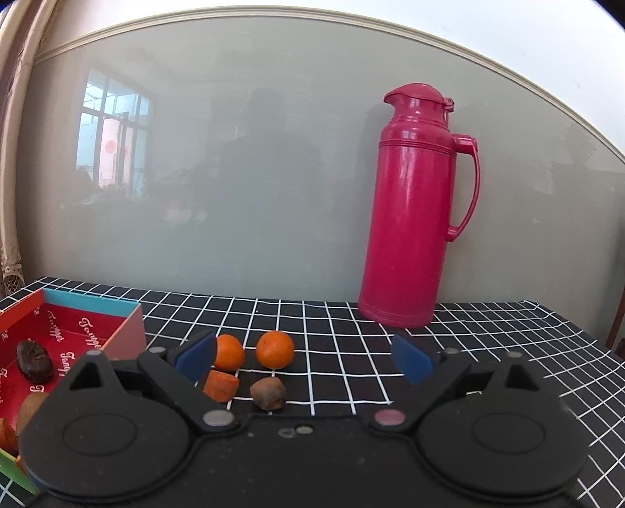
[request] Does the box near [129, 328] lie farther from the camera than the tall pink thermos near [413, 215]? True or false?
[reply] false
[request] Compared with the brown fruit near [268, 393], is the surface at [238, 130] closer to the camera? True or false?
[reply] false
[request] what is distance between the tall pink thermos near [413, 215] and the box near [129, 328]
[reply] Roughly 394 mm.
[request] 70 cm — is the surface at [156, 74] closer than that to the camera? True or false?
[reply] true
